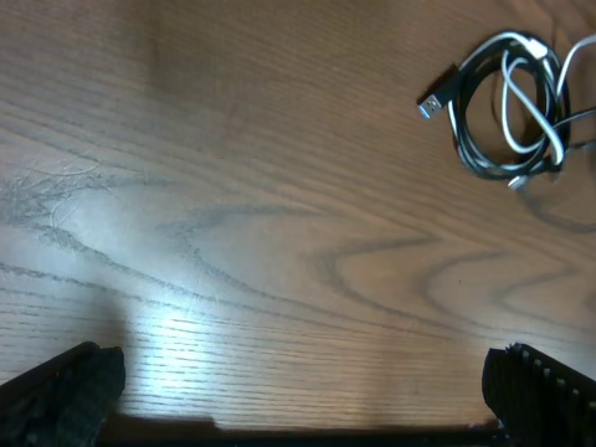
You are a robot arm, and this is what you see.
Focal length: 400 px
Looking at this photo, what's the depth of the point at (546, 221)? Somewhere near 377 mm.
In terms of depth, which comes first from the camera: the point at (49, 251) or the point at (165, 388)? The closer one is the point at (49, 251).
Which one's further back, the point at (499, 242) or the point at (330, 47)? The point at (499, 242) is further.
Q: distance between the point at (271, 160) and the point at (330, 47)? Close to 83 mm.
